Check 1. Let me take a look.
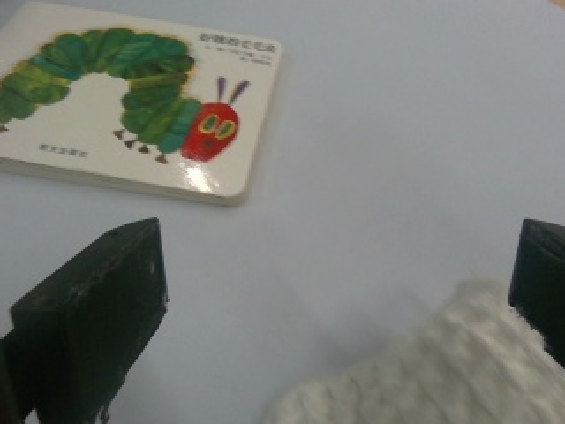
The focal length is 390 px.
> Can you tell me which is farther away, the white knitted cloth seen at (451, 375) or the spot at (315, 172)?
the spot at (315, 172)
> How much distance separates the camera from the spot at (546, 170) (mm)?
~219 mm
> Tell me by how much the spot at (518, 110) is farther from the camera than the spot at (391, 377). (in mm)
~80 mm
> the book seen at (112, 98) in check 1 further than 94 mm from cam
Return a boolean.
true
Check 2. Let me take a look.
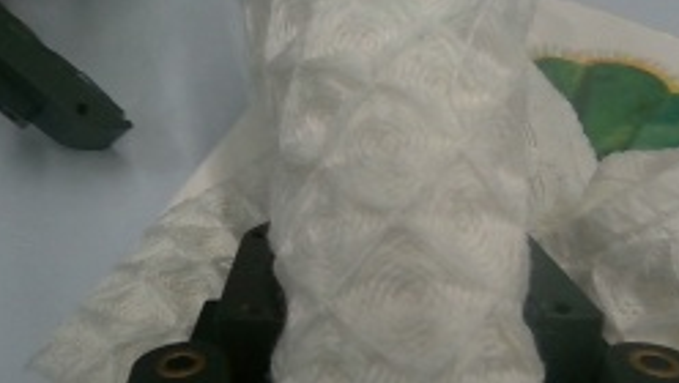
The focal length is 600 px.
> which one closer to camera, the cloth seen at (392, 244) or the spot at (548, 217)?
the cloth seen at (392, 244)
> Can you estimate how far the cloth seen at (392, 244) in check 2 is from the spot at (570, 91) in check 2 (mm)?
~88 mm
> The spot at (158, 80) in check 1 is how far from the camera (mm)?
~234 mm
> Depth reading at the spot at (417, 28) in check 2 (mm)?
~81 mm
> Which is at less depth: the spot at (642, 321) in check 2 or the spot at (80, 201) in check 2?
the spot at (642, 321) in check 2
